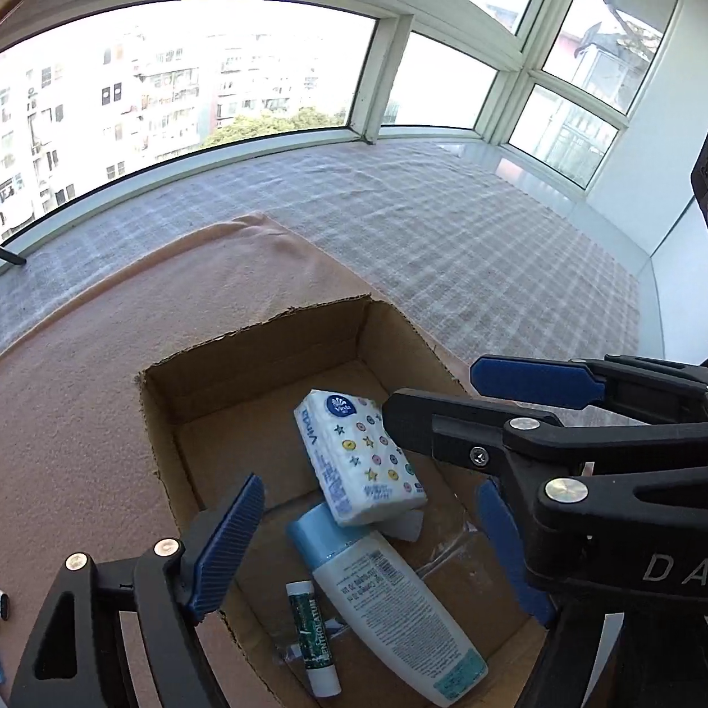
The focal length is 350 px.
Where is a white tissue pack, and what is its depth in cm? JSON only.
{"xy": [365, 455], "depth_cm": 17.3}
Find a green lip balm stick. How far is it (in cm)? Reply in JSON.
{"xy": [314, 635], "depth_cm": 14.6}
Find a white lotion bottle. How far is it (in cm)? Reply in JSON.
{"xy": [398, 612], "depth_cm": 14.9}
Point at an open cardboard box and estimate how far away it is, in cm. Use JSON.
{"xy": [258, 360], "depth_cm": 21.5}
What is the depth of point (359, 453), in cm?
17.3
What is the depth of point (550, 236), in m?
0.58
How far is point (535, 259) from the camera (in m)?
0.49
